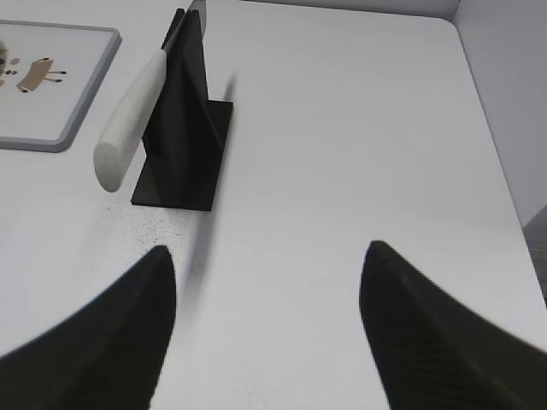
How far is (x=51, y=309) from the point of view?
344 mm

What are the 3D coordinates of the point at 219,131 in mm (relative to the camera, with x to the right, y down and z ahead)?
(-62, -64, 467)

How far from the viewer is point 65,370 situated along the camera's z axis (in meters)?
0.065

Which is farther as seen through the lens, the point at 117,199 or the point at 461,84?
the point at 461,84

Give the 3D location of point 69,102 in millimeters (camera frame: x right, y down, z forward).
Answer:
(-234, -98, 481)

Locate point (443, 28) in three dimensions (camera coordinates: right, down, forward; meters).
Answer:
(0.245, -0.234, 0.615)

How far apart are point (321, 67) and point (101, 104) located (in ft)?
0.906

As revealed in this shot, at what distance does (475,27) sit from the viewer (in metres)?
0.562

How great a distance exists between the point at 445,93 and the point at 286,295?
33.8cm

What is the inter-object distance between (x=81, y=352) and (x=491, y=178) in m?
0.460

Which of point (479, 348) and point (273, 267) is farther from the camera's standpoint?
point (273, 267)

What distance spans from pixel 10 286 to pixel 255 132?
10.82 inches

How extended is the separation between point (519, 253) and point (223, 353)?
284 mm

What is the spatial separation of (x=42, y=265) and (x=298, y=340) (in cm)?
22.9

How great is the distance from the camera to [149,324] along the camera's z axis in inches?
3.76

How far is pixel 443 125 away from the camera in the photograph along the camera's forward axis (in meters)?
0.493

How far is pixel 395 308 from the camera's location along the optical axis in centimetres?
9.8

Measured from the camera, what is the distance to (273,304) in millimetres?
353

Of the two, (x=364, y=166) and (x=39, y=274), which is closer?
(x=39, y=274)

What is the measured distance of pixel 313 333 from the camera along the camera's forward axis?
13.41 inches

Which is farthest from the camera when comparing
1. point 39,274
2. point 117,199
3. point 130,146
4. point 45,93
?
point 45,93

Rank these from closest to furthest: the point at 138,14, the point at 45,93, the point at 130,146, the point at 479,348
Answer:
1. the point at 479,348
2. the point at 130,146
3. the point at 45,93
4. the point at 138,14

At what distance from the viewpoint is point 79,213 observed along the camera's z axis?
1.313ft
